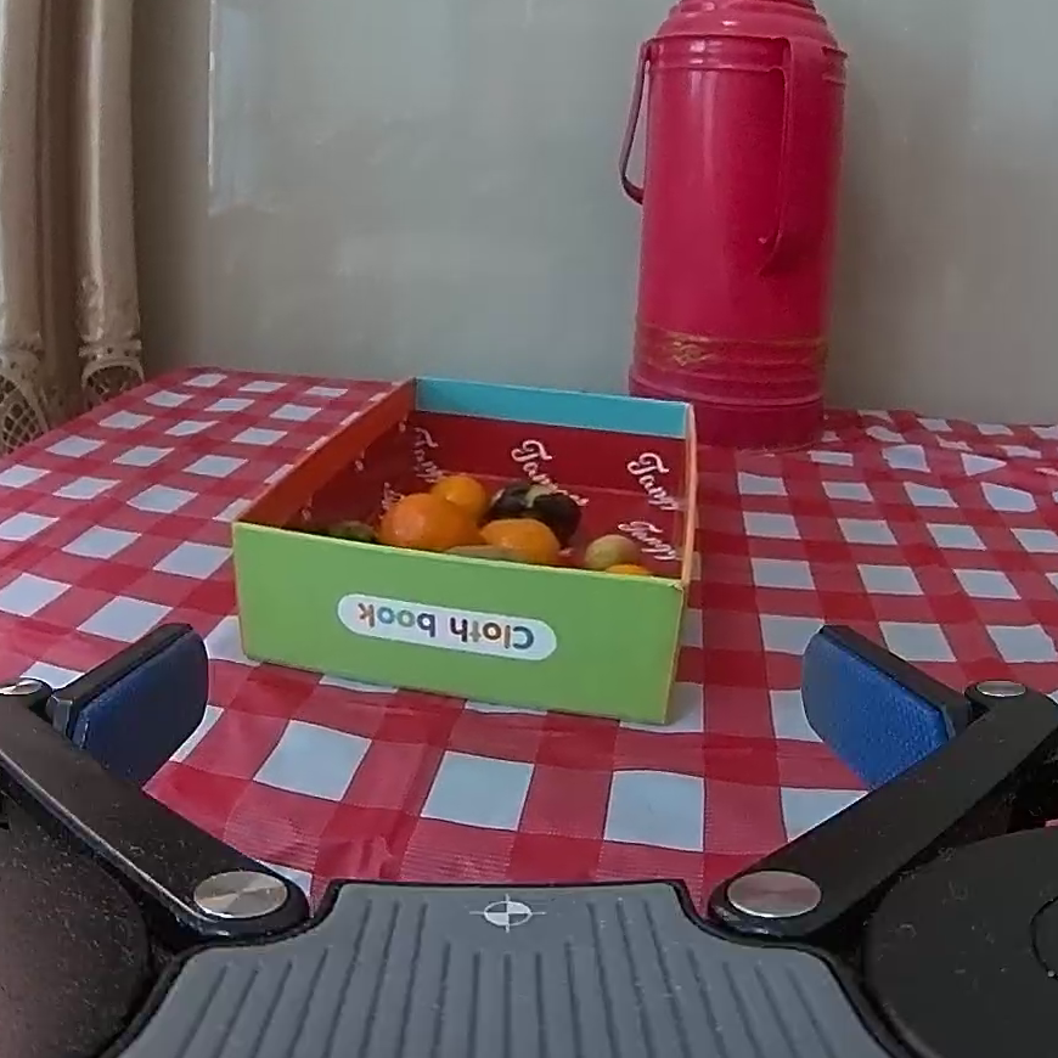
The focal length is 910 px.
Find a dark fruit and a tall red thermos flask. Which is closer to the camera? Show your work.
Dark fruit: pixel (545, 504), depth ≈ 39.7 cm
Tall red thermos flask: pixel (741, 80), depth ≈ 50.8 cm
Compare the depths: 39.7 < 50.8
Closer to the camera: dark fruit
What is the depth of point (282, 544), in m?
0.29
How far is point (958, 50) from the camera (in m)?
0.60
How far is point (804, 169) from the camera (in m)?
0.51
